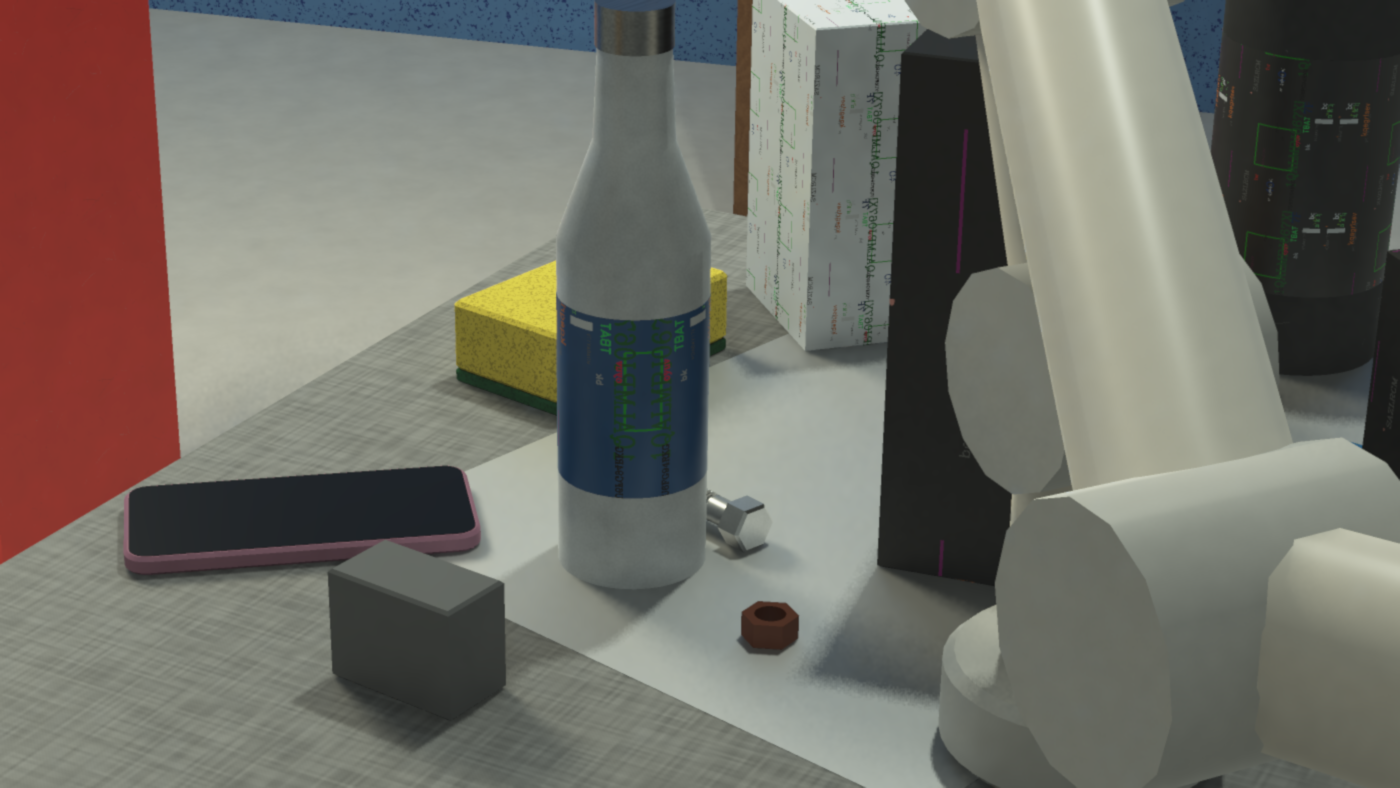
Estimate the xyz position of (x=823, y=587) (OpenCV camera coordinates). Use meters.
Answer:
(0.049, 0.077, 1.045)

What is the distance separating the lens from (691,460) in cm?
103.1

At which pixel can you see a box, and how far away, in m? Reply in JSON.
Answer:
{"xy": [825, 164], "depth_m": 1.231}

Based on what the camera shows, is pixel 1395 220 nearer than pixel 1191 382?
No

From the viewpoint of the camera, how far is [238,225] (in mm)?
3246

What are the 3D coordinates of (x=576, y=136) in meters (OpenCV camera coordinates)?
(-0.169, -0.352, 3.589)

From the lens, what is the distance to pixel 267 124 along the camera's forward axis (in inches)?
142.39

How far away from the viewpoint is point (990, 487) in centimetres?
103.1

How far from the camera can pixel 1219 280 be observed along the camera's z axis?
2.318 ft

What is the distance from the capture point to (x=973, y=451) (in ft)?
2.923

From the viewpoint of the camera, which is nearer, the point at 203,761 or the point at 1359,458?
the point at 1359,458

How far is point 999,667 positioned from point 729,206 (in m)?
2.443

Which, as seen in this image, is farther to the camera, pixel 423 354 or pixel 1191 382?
pixel 423 354

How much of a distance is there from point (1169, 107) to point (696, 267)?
28.0 cm

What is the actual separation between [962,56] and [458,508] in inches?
11.26

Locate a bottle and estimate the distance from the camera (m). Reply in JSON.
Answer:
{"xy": [633, 324], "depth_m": 0.996}

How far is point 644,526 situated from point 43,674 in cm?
23.5

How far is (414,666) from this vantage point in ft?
3.107

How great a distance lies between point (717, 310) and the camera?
1.254 meters
